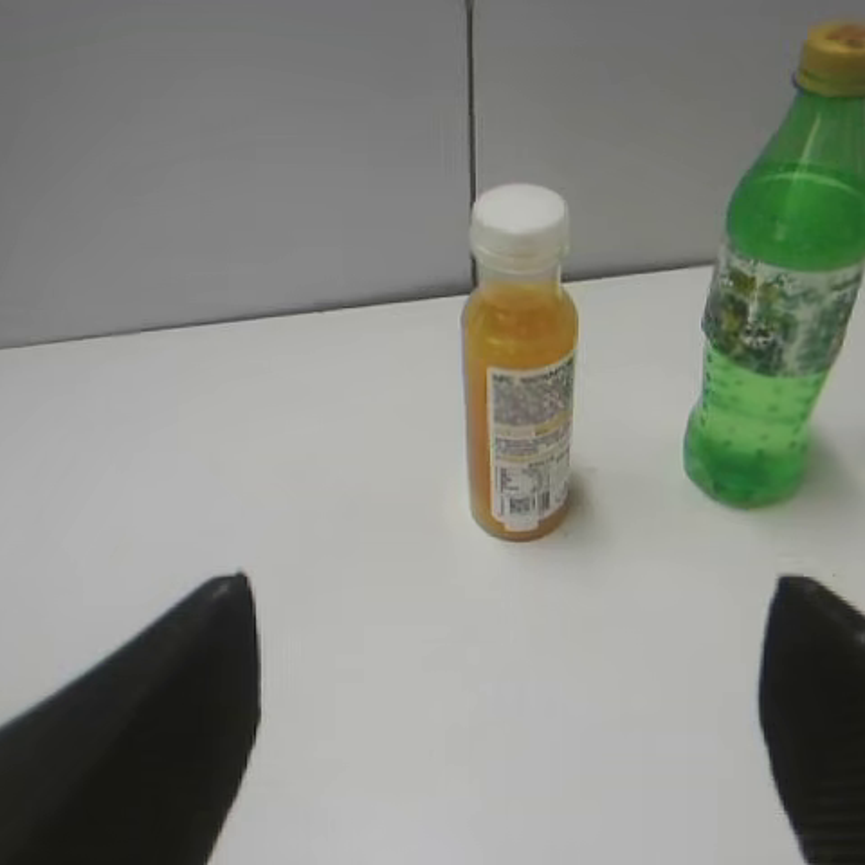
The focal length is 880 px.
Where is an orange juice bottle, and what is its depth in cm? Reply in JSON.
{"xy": [519, 319], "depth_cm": 35.2}
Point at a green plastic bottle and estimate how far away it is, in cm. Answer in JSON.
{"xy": [804, 206], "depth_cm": 34.1}
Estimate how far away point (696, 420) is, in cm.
44.4
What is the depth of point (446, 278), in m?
0.586
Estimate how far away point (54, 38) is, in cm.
44.4
